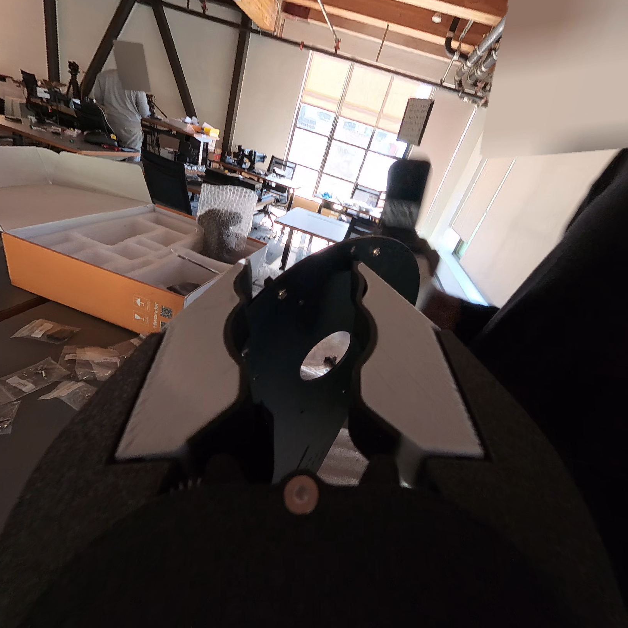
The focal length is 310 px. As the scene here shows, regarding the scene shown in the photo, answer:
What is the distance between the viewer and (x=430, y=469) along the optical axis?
6.5 cm

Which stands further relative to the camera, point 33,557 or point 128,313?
point 128,313

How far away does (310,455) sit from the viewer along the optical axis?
0.869 ft

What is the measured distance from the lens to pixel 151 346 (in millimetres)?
86

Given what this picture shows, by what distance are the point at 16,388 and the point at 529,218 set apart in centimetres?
374.1

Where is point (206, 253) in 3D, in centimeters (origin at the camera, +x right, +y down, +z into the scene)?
(-23.2, -13.1, 65.2)

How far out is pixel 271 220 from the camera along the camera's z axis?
467.0 cm

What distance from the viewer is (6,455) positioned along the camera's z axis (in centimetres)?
28.1

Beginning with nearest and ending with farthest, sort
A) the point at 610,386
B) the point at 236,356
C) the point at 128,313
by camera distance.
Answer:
the point at 236,356
the point at 610,386
the point at 128,313

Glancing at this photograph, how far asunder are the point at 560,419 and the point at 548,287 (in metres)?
0.124

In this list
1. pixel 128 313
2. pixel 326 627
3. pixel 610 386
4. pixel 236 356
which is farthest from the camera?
pixel 128 313

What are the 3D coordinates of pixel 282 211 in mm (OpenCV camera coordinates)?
(-520, -1649, 4862)

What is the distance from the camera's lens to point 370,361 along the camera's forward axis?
0.275ft

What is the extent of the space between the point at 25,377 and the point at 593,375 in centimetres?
56.5

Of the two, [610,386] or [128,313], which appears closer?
[610,386]

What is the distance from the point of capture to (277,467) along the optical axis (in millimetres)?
230

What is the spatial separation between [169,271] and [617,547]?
0.576 metres

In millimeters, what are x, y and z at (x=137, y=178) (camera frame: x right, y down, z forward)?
(-410, -316, 691)

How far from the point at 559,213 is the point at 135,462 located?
342.9 centimetres

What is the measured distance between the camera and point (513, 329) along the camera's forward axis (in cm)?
34.6

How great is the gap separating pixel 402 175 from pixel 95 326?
458mm

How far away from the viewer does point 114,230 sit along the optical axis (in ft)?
1.940

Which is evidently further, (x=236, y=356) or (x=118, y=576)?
(x=236, y=356)
